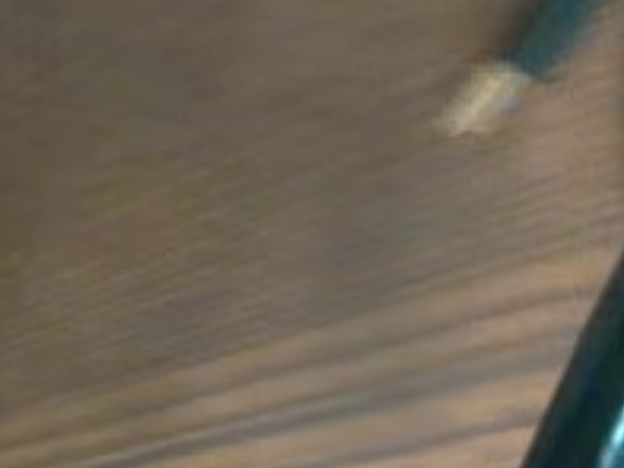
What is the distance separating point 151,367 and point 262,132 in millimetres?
58

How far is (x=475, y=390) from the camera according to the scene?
188 mm

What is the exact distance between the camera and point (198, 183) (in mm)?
218

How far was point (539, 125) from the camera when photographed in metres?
0.18

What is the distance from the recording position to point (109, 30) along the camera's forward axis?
226 millimetres

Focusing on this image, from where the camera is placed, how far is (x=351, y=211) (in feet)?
0.66

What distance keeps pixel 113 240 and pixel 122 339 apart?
2.2 centimetres

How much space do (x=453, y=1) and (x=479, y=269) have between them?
4.8cm

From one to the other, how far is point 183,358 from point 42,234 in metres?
0.04

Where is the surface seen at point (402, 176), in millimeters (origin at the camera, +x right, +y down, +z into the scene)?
(17, -10, 193)

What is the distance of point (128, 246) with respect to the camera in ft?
0.75

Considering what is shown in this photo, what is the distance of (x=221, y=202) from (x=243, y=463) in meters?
0.05

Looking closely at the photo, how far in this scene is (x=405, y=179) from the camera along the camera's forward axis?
19.3 cm

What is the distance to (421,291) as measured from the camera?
0.633 ft

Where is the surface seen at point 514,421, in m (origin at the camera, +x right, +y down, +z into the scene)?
(0.037, 0.034, 0.185)

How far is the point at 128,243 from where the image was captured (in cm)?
22.9

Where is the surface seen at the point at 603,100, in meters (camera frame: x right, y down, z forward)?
(0.049, -0.023, 0.172)
